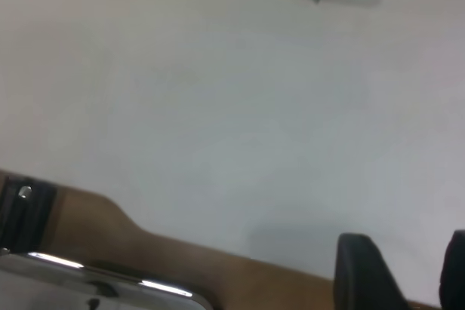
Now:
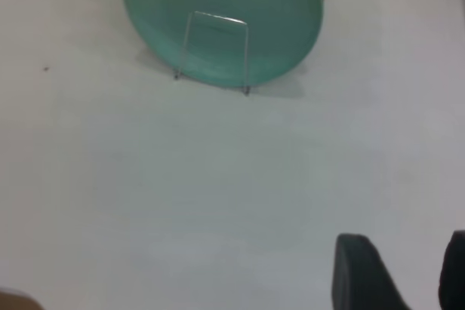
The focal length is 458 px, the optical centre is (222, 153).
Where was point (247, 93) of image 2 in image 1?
[317, 1]
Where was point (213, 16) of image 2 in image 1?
out of view
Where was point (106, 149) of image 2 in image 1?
[168, 63]
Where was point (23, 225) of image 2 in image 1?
[97, 137]
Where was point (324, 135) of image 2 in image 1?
[396, 55]
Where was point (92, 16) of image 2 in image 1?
out of view
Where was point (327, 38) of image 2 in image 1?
out of view
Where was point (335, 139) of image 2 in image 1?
[407, 60]
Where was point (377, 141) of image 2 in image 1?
[452, 64]
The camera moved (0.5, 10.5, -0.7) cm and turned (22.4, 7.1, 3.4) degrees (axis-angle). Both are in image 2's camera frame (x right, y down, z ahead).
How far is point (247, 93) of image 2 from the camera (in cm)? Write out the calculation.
Same point in image 1: (317, 1)
Lens distortion: small
Corrected for the turn = (317, 1) rotated by (-22.4, -7.1, -3.4) degrees = (252, 183)
Disparity in y = 183 - 93 = 90 px
Pixels from centre = 183 - 153 = 30 px
Depth = (focal length * move down - pixels from centre * move ahead) / disparity = (458 * 10.5 - 30 * (-0.7)) / 90 = (4809 - (-21)) / 90 = 4830 / 90 = 53.7 cm
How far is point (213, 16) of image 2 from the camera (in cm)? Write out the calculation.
Same point in image 1: out of view, so can't triangulate
Depth by eye ≈ 52.3 cm
